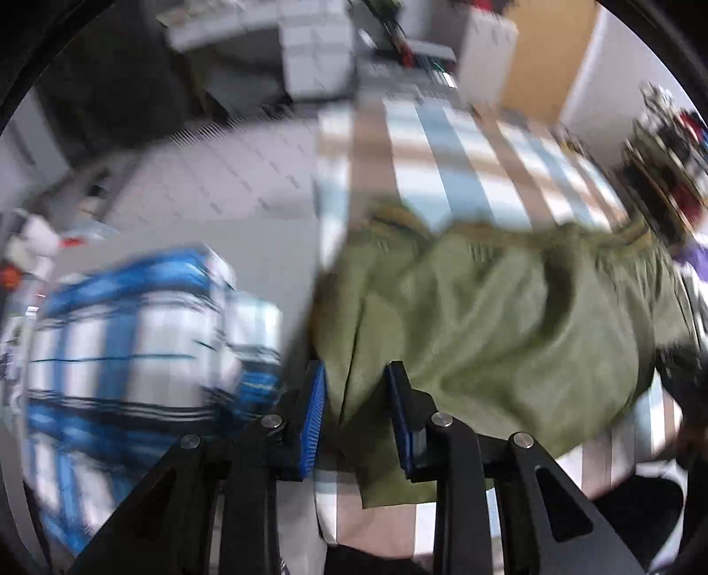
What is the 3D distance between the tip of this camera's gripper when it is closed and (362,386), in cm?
1.4

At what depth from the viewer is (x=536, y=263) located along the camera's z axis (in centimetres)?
16.8

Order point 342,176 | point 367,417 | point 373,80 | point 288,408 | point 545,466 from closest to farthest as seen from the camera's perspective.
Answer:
point 545,466, point 288,408, point 367,417, point 342,176, point 373,80

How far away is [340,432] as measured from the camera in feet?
0.383

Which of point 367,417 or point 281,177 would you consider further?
point 281,177

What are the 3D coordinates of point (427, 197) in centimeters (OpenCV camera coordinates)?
(7.8, -10.2, 25.9)

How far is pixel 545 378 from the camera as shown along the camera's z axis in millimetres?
127

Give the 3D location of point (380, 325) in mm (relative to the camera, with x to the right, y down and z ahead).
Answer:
(15, 14, 139)

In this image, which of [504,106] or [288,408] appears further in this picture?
[504,106]

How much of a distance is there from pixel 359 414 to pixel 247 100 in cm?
149.2

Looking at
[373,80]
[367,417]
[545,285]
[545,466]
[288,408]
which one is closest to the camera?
[545,466]

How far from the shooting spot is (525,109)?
1355 mm

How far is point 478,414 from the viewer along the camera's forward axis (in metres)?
0.128

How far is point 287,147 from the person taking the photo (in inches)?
40.29

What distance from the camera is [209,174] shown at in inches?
37.23

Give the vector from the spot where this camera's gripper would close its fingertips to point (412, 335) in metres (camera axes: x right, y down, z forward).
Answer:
(0.032, -0.015, 0.010)

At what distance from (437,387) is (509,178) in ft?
1.001

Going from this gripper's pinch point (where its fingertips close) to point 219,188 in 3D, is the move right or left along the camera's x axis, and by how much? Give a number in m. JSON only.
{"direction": "left", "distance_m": 0.512}

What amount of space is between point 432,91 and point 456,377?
1157 millimetres

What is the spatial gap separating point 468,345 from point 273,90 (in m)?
1.472

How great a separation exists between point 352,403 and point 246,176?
3.458 ft

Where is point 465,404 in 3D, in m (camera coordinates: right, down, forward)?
(0.062, 0.058, 0.131)

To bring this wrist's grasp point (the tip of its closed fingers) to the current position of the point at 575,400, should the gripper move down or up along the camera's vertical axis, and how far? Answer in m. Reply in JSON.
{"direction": "down", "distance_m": 0.032}

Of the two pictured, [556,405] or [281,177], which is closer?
[556,405]

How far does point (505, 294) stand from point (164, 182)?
52.37 inches

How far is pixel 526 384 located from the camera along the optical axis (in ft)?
0.417

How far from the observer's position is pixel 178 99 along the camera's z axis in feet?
2.990
